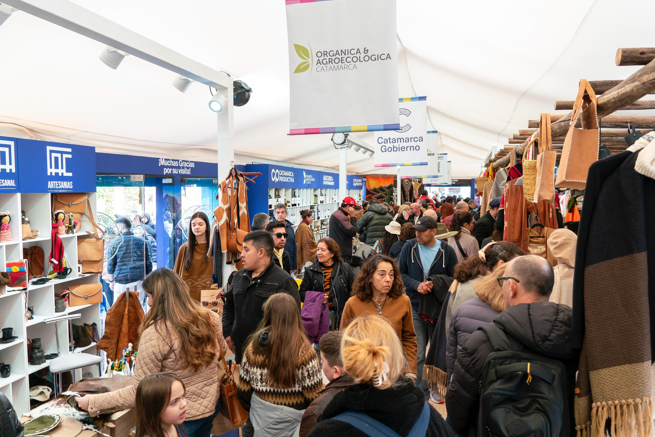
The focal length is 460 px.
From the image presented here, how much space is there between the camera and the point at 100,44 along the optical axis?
4.09m

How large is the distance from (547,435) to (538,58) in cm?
355

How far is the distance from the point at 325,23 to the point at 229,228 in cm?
203

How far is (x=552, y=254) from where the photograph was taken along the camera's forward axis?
2775mm

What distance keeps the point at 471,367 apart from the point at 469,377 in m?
0.05

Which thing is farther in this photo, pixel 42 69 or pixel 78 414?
pixel 42 69

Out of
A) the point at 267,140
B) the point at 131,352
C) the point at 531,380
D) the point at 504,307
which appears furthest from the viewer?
the point at 267,140

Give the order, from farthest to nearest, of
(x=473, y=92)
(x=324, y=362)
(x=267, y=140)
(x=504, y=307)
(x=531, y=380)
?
(x=267, y=140) → (x=473, y=92) → (x=504, y=307) → (x=324, y=362) → (x=531, y=380)

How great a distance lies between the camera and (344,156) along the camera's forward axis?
11304 millimetres

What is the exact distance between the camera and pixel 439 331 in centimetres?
329

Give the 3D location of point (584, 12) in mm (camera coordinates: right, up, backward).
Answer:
(1758, 1411, -3094)

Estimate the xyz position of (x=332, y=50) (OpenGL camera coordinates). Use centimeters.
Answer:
(4, 129, -348)

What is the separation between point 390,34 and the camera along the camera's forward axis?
11.1 feet

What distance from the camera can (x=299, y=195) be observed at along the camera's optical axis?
40.7 feet

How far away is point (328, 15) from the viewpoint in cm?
342

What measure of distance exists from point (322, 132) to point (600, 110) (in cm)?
204

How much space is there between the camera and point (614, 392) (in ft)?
4.56

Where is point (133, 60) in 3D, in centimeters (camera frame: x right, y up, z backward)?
(-195, 159, -458)

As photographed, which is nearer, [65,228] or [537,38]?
[537,38]

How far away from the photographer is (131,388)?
2.40m

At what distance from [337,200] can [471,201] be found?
218 inches

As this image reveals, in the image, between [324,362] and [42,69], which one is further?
[42,69]

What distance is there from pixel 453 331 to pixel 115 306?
3.17m
